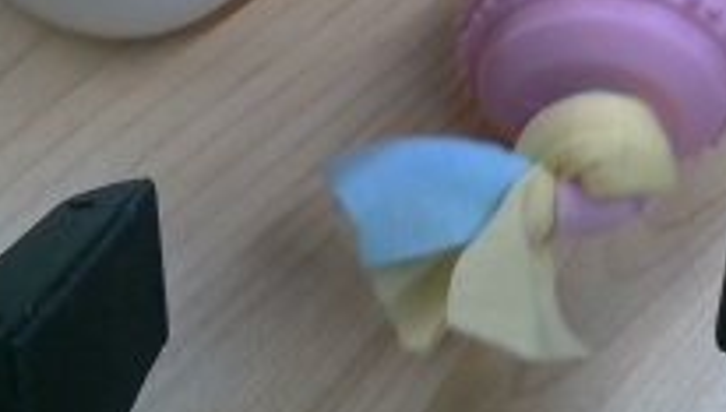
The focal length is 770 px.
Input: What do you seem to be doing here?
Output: Probably reaching to grasp the object with fabric strips
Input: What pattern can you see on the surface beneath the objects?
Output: Light wood grain
Input: What's the camera's distance to the spot at pixel column 622, row 8? (Unit: centimeters)
Output: 11.5 cm.
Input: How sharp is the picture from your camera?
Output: It is rather soft and blurry, with little fine detail.
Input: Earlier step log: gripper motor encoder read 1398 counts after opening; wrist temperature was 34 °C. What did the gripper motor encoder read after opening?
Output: 1398 counts
